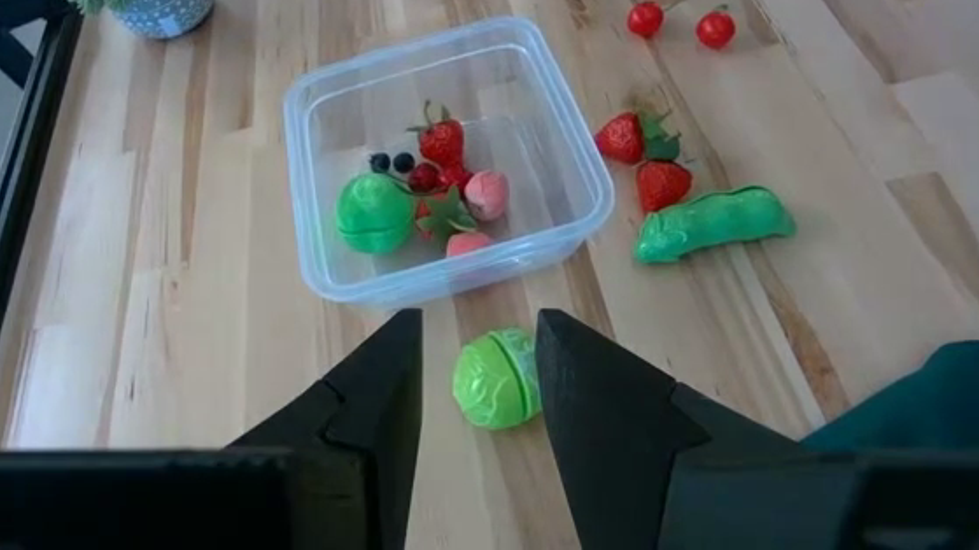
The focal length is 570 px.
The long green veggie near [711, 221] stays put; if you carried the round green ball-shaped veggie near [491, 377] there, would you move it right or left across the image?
right
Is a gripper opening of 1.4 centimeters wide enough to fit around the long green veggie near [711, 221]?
no
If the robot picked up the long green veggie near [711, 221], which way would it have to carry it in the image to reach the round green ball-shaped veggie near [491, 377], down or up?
down
